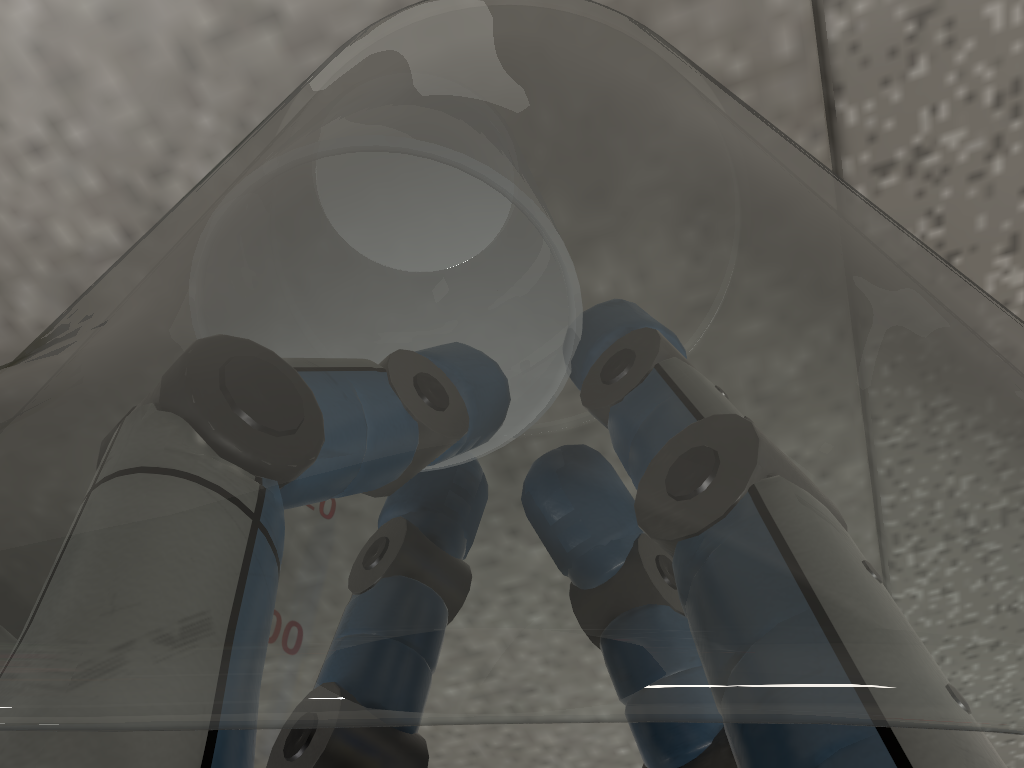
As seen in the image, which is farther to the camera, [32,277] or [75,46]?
[32,277]

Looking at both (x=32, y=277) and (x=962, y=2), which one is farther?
(x=32, y=277)

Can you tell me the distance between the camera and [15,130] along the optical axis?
155mm

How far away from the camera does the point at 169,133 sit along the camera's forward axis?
15.6 cm

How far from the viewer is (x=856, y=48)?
15.0cm

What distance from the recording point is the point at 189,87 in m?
0.151

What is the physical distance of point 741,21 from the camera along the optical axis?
0.482 ft

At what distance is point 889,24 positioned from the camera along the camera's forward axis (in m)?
0.148

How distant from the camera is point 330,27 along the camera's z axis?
5.73 inches

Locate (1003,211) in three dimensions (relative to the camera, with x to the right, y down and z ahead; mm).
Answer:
(103, -36, 170)

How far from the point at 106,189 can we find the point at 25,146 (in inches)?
0.61

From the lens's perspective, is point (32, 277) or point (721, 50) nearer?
point (721, 50)

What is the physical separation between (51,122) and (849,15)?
14.9 centimetres

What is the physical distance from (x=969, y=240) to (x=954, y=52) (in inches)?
1.62

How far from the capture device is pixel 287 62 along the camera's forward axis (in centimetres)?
14.9

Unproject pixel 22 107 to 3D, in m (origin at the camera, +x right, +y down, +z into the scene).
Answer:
(-0.092, -0.052, 0.152)

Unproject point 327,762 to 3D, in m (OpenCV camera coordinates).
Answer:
(-0.022, 0.044, 0.095)

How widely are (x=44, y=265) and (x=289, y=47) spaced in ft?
0.237

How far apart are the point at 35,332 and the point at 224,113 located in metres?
0.070

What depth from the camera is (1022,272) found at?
17.8 centimetres
